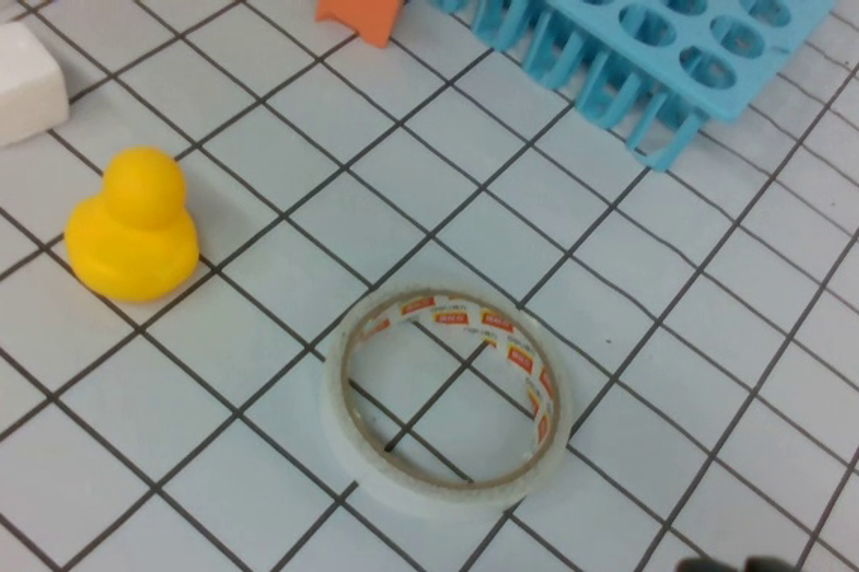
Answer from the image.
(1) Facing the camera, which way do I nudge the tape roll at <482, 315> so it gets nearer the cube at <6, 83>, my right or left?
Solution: right
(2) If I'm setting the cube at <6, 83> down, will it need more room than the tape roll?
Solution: no
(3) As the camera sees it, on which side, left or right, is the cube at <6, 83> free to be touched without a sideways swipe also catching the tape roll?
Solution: left
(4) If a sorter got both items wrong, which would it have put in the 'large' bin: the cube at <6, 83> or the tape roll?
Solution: the cube
